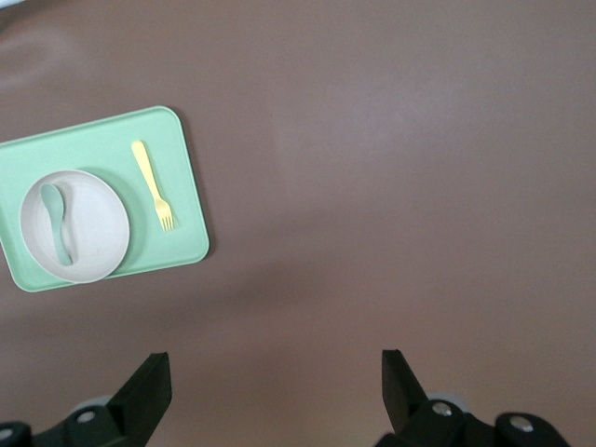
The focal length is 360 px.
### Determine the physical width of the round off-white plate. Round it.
19 cm

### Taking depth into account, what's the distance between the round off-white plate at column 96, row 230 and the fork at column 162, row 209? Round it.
13 cm

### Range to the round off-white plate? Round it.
63 cm

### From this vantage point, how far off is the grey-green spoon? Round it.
62 cm

